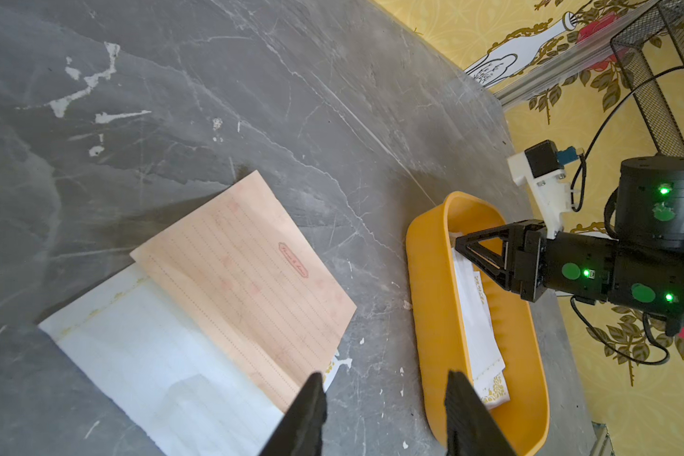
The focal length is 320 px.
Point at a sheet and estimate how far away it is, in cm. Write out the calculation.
Location: (234, 261)
Endpoints: (192, 212), (331, 359)
Apparent span = sqrt((331 - 192)**2 + (359 - 212)**2) = 202 px
Actual span ~ 13.8 cm
Distance = focal length * actual span / apparent span = 320 * 13.8 / 202 = 21.9 cm
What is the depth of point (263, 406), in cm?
19.9
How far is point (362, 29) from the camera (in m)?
0.420
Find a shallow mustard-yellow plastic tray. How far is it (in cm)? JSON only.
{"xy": [466, 214], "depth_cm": 37.7}
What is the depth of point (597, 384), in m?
0.664
